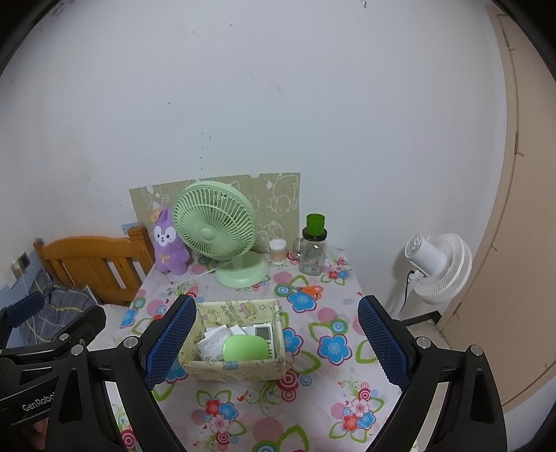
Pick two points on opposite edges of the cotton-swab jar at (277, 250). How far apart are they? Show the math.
True size ≈ 8.6 cm
Edge pixels: (277, 239), (277, 264)
Size in the image = 264 - 239 = 25 px
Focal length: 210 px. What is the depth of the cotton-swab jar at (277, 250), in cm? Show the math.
Distance from the camera = focal length × true size / size in the image = 210 × 8.6 / 25 = 72.2 cm
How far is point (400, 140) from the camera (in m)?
0.578
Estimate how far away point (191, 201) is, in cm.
44.4
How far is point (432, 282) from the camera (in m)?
0.624
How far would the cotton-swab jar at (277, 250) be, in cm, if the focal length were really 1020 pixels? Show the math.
Distance from the camera = focal length × true size / size in the image = 1020 × 8.6 / 25 = 350.9 cm
